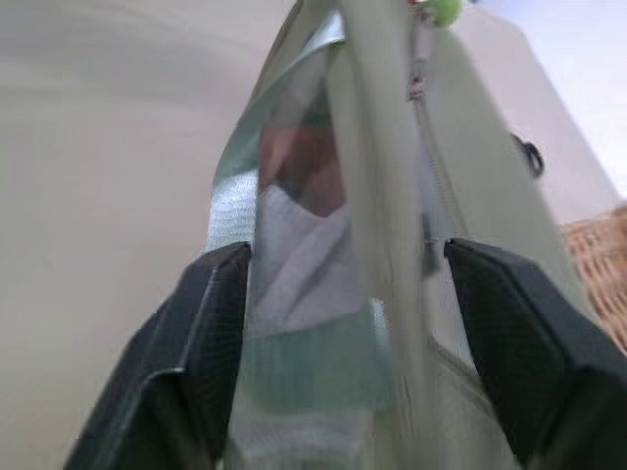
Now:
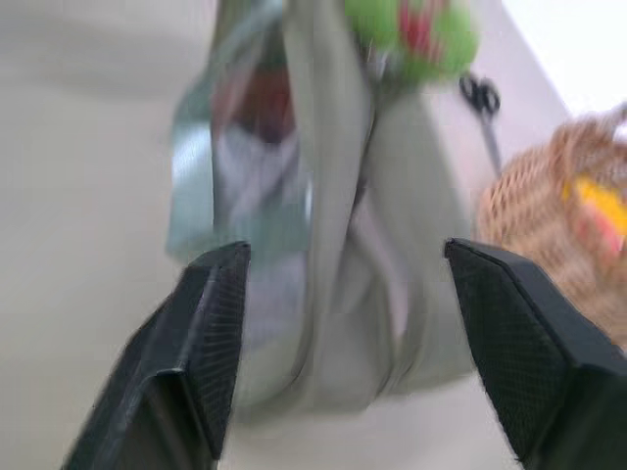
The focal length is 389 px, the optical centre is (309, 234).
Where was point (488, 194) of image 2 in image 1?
hidden
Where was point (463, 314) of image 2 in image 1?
on the gripper
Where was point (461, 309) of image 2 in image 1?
on the gripper
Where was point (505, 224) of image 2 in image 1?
hidden
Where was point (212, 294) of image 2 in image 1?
on the gripper
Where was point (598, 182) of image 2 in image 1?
out of view
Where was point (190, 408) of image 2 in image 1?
on the gripper
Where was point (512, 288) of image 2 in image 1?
on the gripper
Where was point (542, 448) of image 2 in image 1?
on the gripper
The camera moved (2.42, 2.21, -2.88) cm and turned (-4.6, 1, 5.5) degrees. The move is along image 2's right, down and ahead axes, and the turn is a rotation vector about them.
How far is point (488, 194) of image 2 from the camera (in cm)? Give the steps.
Same point in image 1: hidden, so can't triangulate
Depth ≈ 36.9 cm
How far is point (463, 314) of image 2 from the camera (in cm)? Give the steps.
Same point in image 1: it moves with the camera, so can't triangulate
Depth ≈ 9.3 cm
